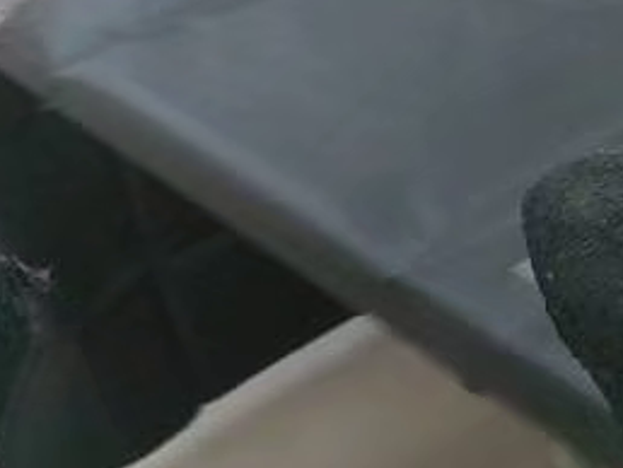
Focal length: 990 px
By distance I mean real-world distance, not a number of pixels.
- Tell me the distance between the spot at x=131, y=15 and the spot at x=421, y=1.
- 125 millimetres
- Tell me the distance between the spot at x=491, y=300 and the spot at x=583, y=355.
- 119 millimetres
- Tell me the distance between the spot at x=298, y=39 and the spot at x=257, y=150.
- 76 millimetres
